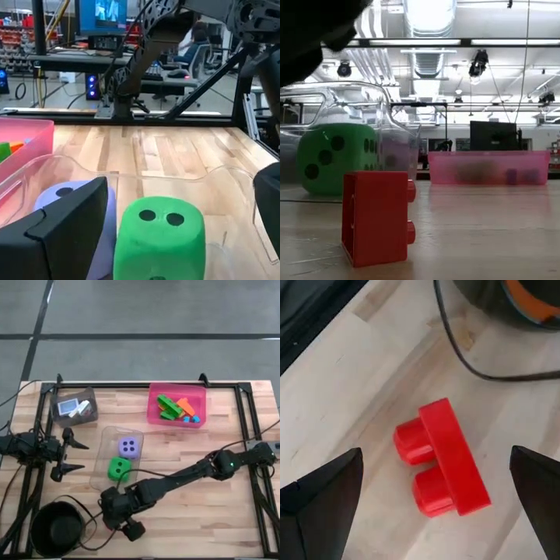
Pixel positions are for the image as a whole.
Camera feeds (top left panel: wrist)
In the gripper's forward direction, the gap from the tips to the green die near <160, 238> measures 7.6 centimeters.
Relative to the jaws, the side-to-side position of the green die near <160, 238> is 1.1 centimeters left.
